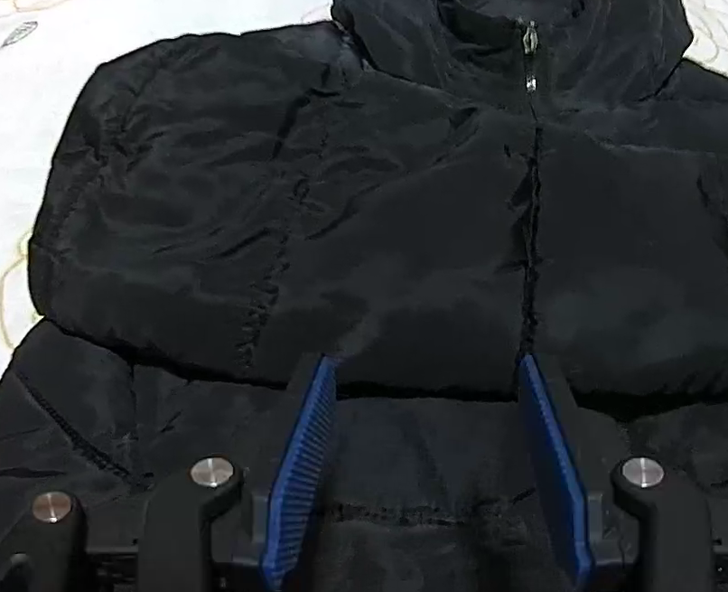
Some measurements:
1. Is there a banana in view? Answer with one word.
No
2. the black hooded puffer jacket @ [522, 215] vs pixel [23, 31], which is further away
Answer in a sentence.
Comparing how far the black hooded puffer jacket @ [522, 215] and pixel [23, 31] are from the camera, the farther is pixel [23, 31].
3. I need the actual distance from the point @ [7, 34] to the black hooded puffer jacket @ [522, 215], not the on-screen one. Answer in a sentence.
The distance separating the point @ [7, 34] and the black hooded puffer jacket @ [522, 215] is roughly 17.1 in.
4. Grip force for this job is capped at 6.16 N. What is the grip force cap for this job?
6.16 N
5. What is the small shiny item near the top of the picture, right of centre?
It is a metal zipper pull.
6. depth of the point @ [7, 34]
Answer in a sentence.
Measured from the camera, the point @ [7, 34] is 14.1 in away.
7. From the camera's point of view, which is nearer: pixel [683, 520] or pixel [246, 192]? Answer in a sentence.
Between pixel [683, 520] and pixel [246, 192], the one more in the foreground is pixel [683, 520].
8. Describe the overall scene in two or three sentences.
A dark padded garment with a zipper lies spread out on a pale, patterned surface. Two gripper fingers with blue ridged pads reach in from the bottom of the view, held open above the fabric.
